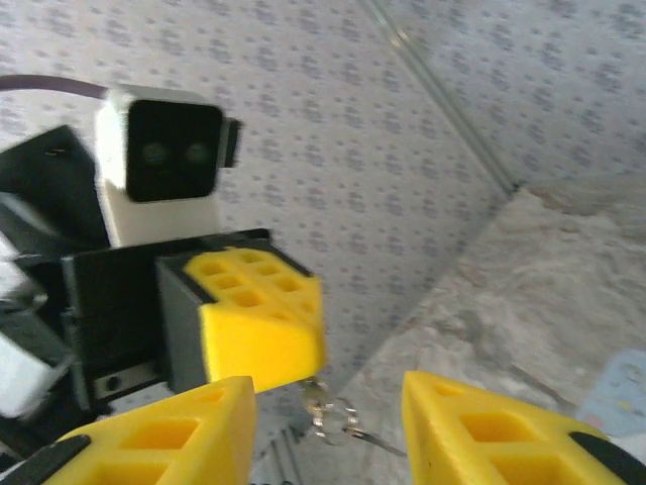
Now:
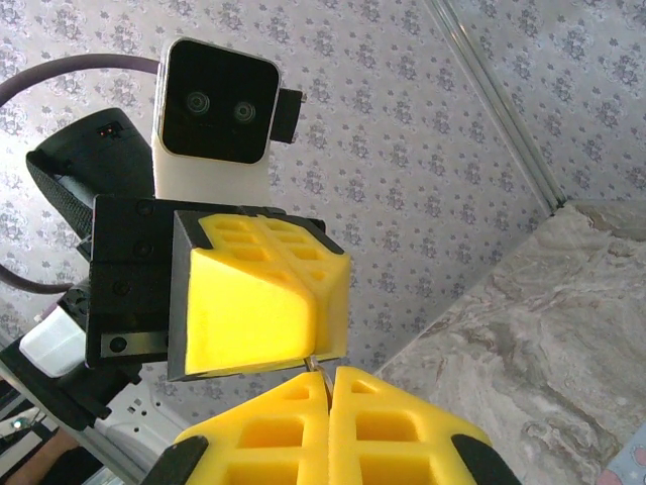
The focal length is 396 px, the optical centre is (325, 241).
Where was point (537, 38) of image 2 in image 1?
[469, 34]
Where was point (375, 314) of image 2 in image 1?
[351, 317]
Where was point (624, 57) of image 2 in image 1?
[548, 44]
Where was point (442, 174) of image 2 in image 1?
[399, 172]
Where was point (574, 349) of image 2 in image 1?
[536, 327]
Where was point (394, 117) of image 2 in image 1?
[344, 123]
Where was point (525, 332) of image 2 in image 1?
[491, 317]
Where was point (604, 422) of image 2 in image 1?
[565, 394]
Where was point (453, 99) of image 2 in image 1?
[400, 99]
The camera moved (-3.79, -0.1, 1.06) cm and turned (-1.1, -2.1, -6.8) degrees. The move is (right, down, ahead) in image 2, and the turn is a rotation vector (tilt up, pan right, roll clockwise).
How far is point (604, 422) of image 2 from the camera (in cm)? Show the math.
Same point in image 1: (565, 394)
Lens distortion: small
With the camera's turn undone = (565, 394) rotated by (1.1, 2.1, 6.8) degrees = (563, 417)
Shift in x = 563 - 604 = -41 px
Pixels from centre = 563 - 325 = 238 px
Depth = (focal length × move right - pixels from centre × move ahead) / shift = (396 × (-3.79) - 238 × 1.06) / (-41) = (-1500.84 - 252.28) / (-41) = -1753.12 / (-41) = 42.8 cm
